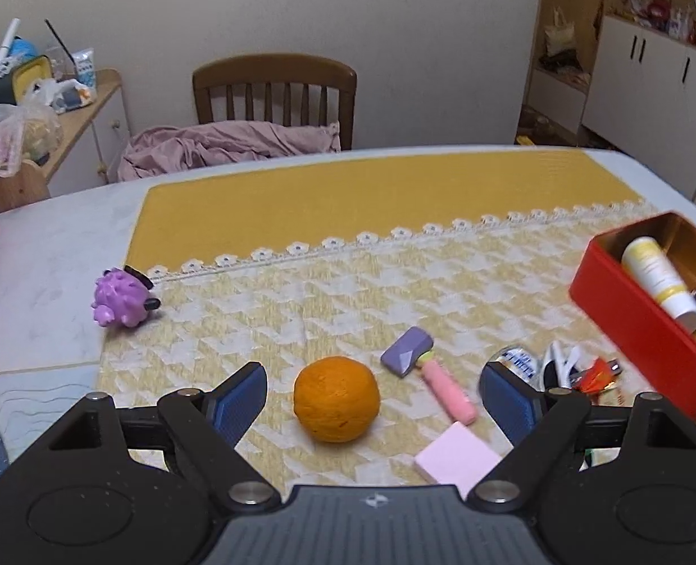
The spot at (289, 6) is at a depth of 36.6 inches.
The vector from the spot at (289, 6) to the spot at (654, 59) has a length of 79.6 inches.
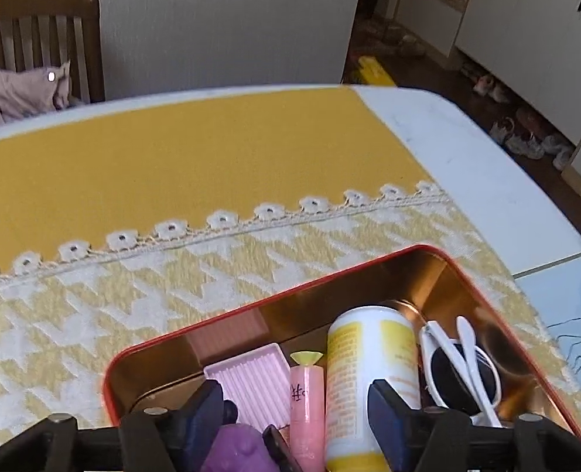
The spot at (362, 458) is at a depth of 6.3 inches.
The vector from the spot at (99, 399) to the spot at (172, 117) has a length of 10.5 inches.
